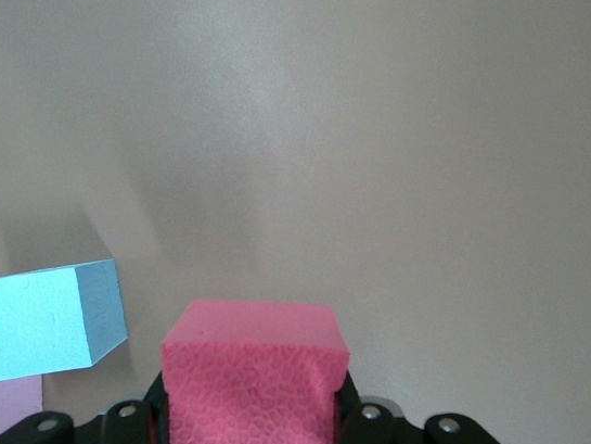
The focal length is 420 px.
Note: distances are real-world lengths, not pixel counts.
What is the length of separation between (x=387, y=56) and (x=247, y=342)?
251mm

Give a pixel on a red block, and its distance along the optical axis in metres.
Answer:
(254, 389), 0.128 metres

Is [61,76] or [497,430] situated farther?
[497,430]

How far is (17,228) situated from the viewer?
0.30 meters

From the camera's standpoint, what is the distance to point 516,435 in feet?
1.04

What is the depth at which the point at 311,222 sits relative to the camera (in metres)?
0.31

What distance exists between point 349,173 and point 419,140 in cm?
5.6

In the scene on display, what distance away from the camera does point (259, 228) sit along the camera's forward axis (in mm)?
305

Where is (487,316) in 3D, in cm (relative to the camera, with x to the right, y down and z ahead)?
(14.3, 7.0, 31.4)

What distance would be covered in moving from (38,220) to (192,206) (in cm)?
11.2

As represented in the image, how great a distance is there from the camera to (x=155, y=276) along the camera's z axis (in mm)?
302

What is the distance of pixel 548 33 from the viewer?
312mm

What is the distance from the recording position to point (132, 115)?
0.980 feet

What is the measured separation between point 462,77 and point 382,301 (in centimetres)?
17.3

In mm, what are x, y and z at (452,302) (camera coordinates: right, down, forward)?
(116, 59, 312)

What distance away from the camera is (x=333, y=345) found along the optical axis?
130 millimetres
